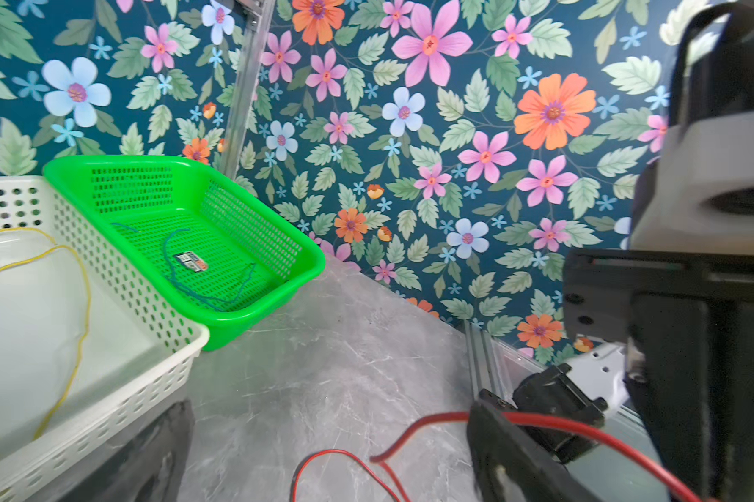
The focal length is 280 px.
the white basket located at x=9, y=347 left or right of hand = left
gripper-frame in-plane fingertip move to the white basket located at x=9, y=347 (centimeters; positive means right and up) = [-33.4, -12.1]
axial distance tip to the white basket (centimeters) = 15.6
